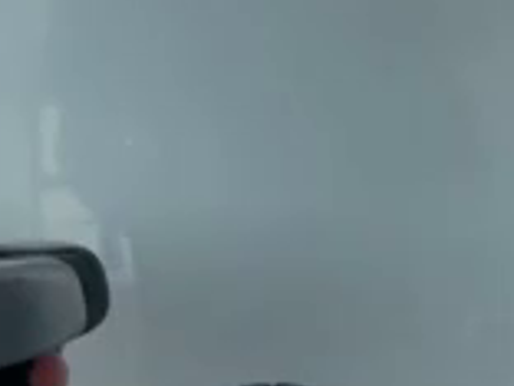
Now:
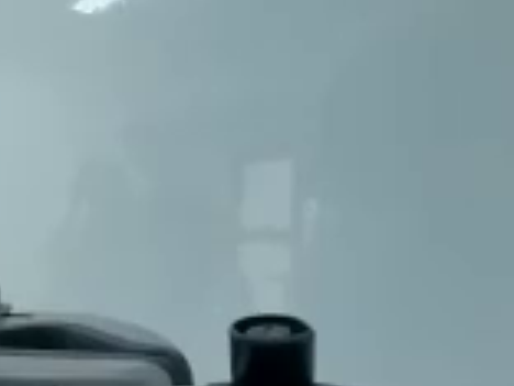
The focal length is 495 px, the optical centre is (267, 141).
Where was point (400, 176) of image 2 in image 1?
out of view
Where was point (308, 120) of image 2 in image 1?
out of view
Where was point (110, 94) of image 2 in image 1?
out of view
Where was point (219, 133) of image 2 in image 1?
out of view
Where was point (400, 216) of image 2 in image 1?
out of view
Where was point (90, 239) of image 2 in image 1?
out of view
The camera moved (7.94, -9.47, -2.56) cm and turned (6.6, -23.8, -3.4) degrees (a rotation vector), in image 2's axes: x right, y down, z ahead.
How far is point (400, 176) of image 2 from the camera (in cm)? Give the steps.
Same point in image 1: out of view, so can't triangulate
Estimated depth ≈ 22.7 cm
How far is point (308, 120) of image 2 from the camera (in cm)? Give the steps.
Same point in image 1: out of view, so can't triangulate
Estimated depth ≈ 26.9 cm
